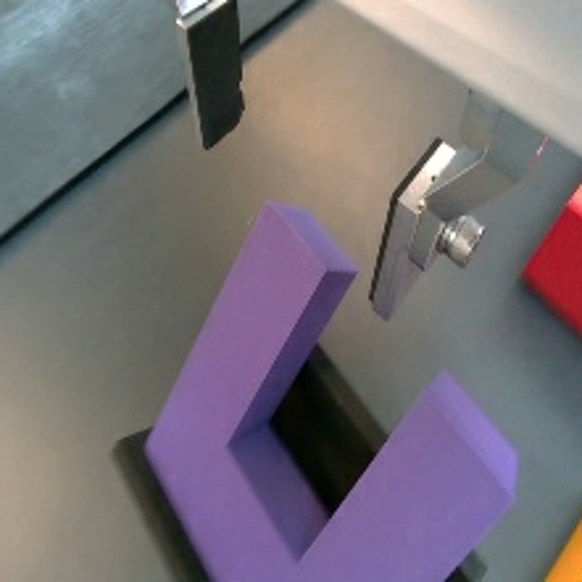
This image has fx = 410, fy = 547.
depth of the spot at 175,277 (cm): 24.2
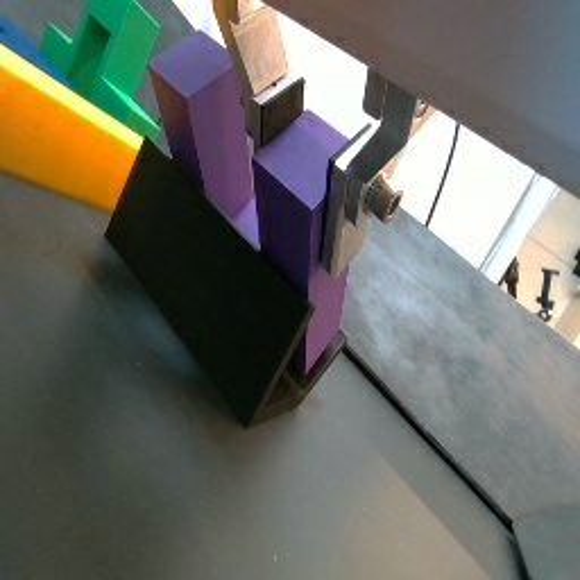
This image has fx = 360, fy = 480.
depth of the spot at 295,220 (cm): 12.7
